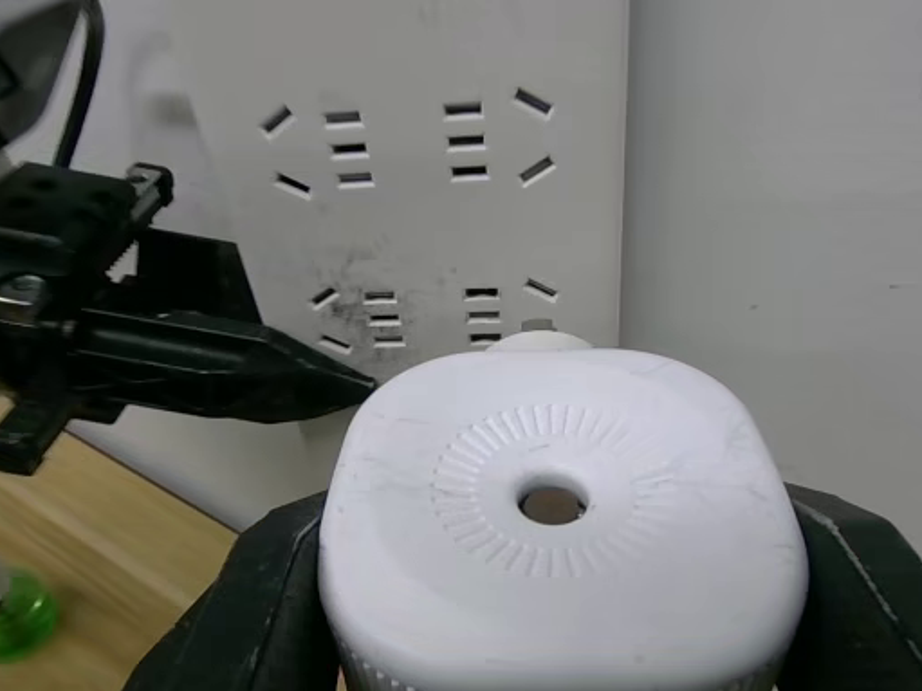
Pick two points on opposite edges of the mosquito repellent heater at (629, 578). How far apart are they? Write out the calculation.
Physical size ≈ 5.2 cm
Edge pixels: (342, 665), (799, 527)
Apparent size = √((799 - 342)² + (665 - 527)²) = 477 px
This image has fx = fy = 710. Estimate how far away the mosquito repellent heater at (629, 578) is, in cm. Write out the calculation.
Depth = focal length · physical size / apparent size = 710 · 5.2 / 477 = 7.7 cm
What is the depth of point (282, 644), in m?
0.07
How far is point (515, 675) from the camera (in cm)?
6.5
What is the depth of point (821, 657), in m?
0.07
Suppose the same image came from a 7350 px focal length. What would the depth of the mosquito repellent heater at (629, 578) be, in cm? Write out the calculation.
Depth = focal length · physical size / apparent size = 7350 · 5.2 / 477 = 80.1 cm
